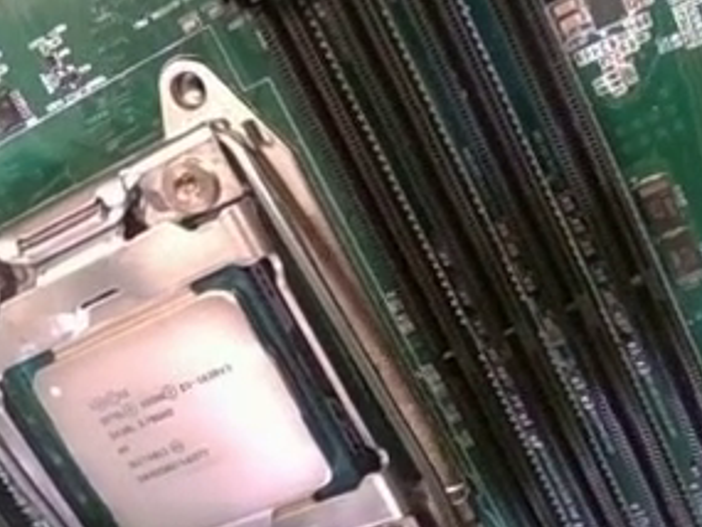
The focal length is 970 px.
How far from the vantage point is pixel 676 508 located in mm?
151

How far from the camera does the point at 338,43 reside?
140 millimetres

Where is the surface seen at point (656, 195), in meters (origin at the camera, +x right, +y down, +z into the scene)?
(0.044, -0.010, 0.138)

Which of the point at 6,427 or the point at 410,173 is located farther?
the point at 6,427

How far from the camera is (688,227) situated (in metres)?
0.140

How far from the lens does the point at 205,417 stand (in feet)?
0.520

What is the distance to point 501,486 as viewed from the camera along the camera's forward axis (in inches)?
6.16

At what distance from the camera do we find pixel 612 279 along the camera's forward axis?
0.466ft

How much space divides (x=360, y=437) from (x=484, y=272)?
0.114 ft

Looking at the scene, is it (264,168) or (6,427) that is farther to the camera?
(6,427)

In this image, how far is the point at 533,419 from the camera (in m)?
0.152

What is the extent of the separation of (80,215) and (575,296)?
0.078 metres

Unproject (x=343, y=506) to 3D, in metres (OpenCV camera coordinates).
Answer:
(-0.001, 0.040, 0.160)

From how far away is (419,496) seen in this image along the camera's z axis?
0.524 ft

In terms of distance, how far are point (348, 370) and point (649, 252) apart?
1.96 inches

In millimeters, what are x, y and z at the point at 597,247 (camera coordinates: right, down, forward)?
(36, -2, 140)

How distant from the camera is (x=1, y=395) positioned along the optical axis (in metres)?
0.169

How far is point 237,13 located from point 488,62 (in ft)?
0.123

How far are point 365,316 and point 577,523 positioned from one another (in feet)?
0.161

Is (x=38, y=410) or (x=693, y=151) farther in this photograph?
(x=38, y=410)
